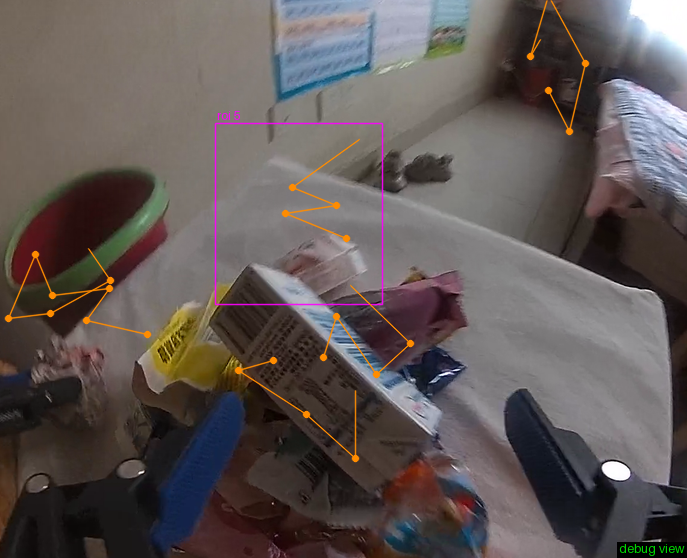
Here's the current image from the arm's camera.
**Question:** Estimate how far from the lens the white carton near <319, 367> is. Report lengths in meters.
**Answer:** 0.144 meters

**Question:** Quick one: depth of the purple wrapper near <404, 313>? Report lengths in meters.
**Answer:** 0.199 meters

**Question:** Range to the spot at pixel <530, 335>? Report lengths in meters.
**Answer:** 0.289 meters

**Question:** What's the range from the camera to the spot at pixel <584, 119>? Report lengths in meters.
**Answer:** 1.932 meters

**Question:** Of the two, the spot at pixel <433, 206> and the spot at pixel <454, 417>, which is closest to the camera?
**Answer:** the spot at pixel <454, 417>

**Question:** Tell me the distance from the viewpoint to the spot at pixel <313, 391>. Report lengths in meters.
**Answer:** 0.144 meters

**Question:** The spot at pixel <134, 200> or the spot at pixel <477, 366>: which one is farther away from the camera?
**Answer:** the spot at pixel <134, 200>

